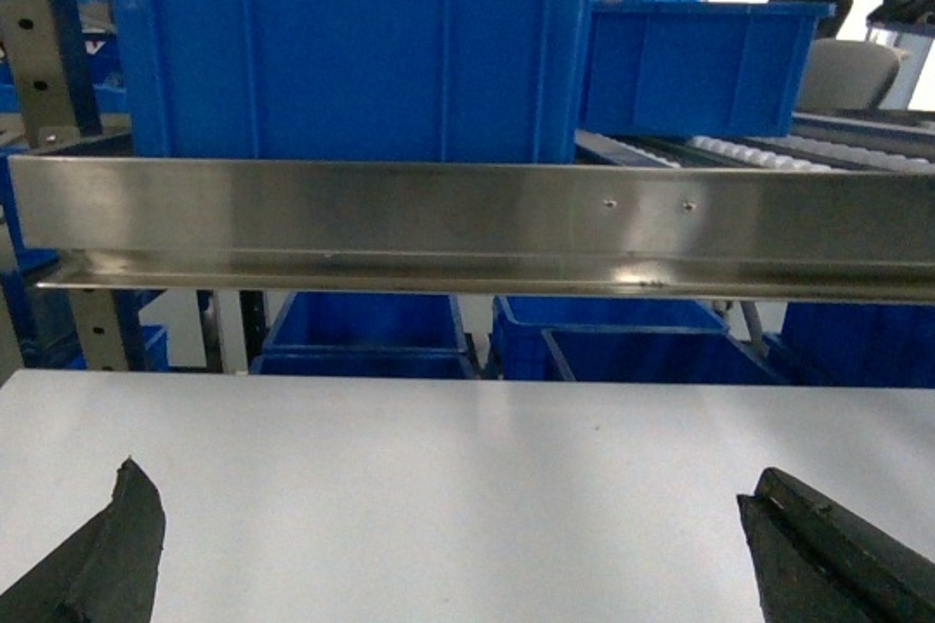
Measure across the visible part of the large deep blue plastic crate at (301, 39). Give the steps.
Actual size ≈ 33.0 cm
Endpoints: (120, 37), (585, 43)
Apparent size = √((585 − 120)² + (43 − 37)²) = 465 px
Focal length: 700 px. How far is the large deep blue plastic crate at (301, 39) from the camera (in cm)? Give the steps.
Depth = focal length × actual size / apparent size = 700 × 33.0 / 465 = 49.7 cm
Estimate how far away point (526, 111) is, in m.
0.51
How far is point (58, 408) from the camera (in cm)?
56.5
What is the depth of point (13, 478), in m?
0.49
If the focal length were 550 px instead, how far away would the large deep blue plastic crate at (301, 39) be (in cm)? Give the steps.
Depth = focal length × actual size / apparent size = 550 × 33.0 / 465 = 39.0 cm
